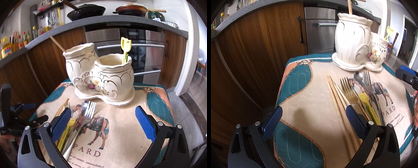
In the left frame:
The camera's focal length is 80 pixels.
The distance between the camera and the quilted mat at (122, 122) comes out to 0.16 meters.
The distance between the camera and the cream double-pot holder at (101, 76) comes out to 0.16 meters.
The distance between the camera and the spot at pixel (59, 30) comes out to 0.31 meters.
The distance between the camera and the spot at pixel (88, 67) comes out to 0.17 meters.
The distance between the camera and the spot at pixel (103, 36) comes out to 0.40 meters.
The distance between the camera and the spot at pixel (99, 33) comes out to 0.39 meters.
